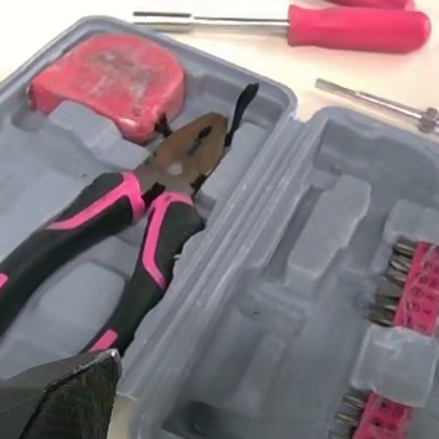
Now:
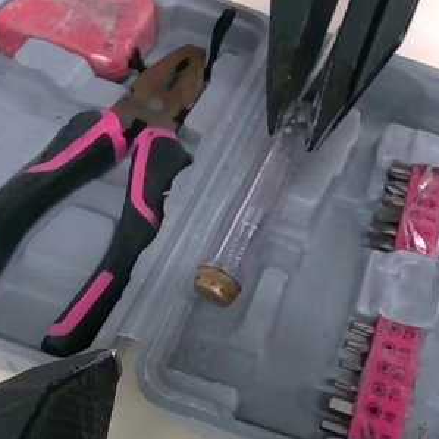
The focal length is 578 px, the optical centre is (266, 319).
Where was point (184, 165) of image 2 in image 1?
[196, 230]
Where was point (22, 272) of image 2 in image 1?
[34, 323]
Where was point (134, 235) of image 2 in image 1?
[142, 295]
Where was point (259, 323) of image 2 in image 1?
[254, 389]
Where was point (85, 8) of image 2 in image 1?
[119, 74]
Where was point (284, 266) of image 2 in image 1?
[283, 334]
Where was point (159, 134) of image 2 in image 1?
[175, 199]
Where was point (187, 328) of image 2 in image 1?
[183, 390]
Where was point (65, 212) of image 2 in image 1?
[80, 267]
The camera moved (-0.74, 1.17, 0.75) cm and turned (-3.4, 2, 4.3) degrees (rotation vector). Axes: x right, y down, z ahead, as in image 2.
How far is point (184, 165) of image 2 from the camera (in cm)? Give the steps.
Match in image 1: (196, 230)
Lens distortion: small
Corrected for the turn = (196, 230) rotated by (3.4, -2, -4.3) degrees = (167, 200)
Shift in y = 200 − 165 = 35 px
Pixels from centre = 200 − 319 = -119 px
Depth = (focal length × move down − pixels from centre × move ahead) / shift = (578 × 1.17 − (-119) × 0.75) / 35 = (676.26 − (-89.25)) / 35 = 765.51 / 35 = 21.9 cm
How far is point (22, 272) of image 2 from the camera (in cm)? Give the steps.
Match in image 1: (34, 323)
Lens distortion: small
Corrected for the turn = (34, 323) rotated by (3.4, -2, -4.3) degrees = (10, 307)
Shift in y = 307 − 272 = 35 px
Pixels from centre = 307 − 319 = -12 px
Depth = (focal length × move down − pixels from centre × move ahead) / shift = (578 × 1.17 − (-12) × 0.75) / 35 = (676.26 − (-9)) / 35 = 685.26 / 35 = 19.6 cm
